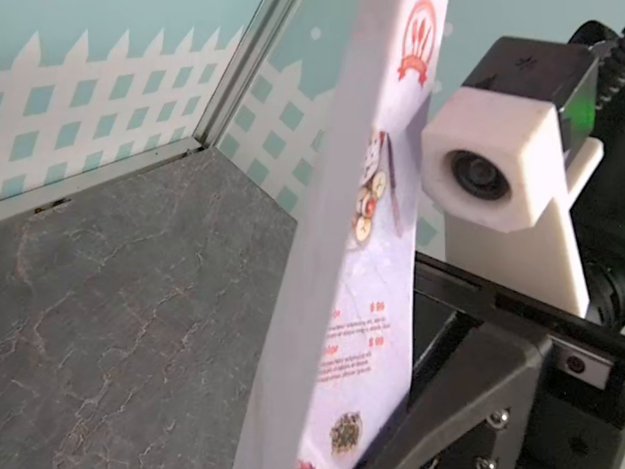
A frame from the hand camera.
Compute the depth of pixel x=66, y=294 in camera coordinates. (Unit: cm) 51
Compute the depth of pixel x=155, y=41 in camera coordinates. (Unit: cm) 64
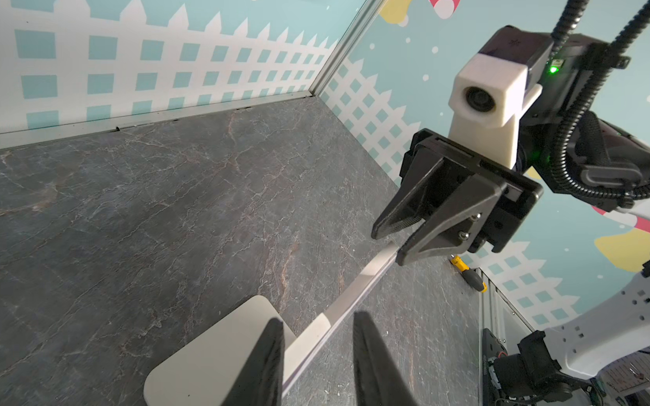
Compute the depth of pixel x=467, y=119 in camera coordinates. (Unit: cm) 19
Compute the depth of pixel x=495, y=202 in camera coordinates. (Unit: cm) 20
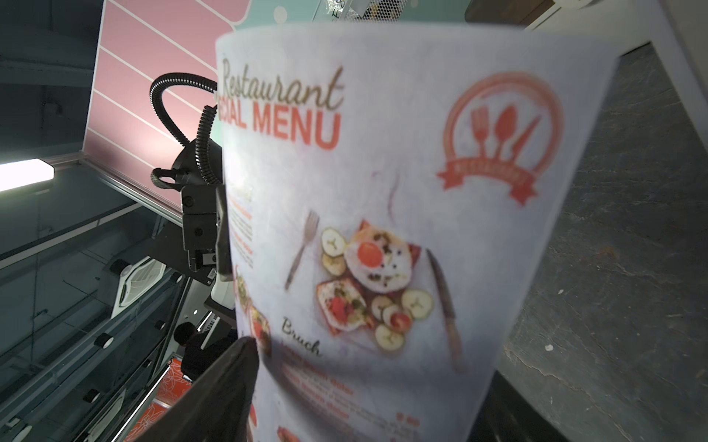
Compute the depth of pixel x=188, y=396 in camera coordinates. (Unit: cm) 7
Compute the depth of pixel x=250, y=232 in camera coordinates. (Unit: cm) 8
